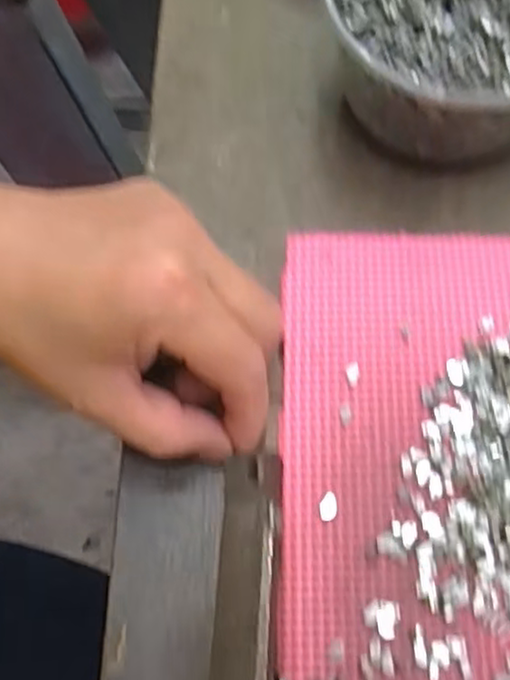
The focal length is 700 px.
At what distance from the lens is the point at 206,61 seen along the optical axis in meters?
0.352

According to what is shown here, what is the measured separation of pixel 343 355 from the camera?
0.266 m

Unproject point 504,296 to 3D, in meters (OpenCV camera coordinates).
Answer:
(0.098, -0.015, 0.274)

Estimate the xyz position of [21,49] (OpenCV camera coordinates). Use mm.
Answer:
(-170, -208, 552)

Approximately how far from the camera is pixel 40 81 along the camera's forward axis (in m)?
0.579

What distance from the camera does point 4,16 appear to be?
529 mm

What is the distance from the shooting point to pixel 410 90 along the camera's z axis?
10.62 inches

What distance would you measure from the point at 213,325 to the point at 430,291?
10.0 centimetres

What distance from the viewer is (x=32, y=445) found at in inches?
39.41

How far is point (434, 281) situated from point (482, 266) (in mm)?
21

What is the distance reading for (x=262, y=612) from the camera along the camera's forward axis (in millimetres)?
219

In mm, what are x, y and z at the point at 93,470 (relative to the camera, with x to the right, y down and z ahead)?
(-223, 188, 978)

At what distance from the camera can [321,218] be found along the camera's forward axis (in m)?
0.316

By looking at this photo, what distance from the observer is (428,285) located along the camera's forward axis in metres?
0.280
